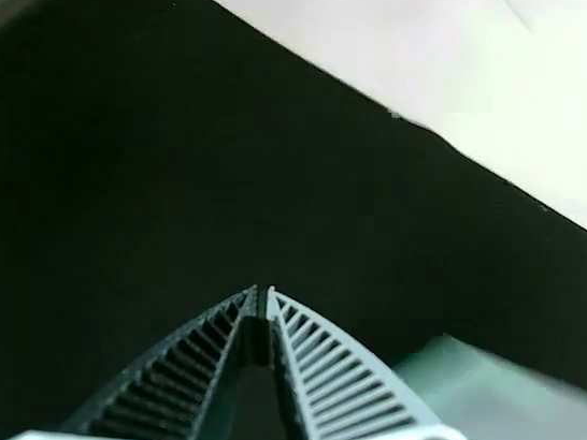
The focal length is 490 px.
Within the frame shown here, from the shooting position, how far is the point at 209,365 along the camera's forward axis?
0.103 meters

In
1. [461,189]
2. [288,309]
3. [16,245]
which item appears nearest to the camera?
[288,309]

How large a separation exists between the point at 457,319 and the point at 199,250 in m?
0.214

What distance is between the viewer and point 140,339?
0.343 meters

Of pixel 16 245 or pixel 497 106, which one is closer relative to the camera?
pixel 16 245

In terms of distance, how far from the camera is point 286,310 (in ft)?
0.401

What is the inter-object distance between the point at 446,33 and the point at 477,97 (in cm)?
6.5

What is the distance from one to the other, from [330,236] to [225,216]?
0.088 metres

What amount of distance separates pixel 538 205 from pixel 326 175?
199mm

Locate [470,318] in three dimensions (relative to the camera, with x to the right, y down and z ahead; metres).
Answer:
(0.144, 0.080, 0.398)

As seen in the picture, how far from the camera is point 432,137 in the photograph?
17.87 inches

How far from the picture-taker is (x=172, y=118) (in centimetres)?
41.2

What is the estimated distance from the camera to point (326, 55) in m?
0.455

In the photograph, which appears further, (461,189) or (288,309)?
(461,189)

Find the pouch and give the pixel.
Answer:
(520, 410)

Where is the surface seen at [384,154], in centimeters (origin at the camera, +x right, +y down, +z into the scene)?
(8.1, -5.9, 43.9)

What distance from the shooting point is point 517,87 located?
45.4 centimetres

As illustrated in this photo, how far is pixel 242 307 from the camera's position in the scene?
128mm
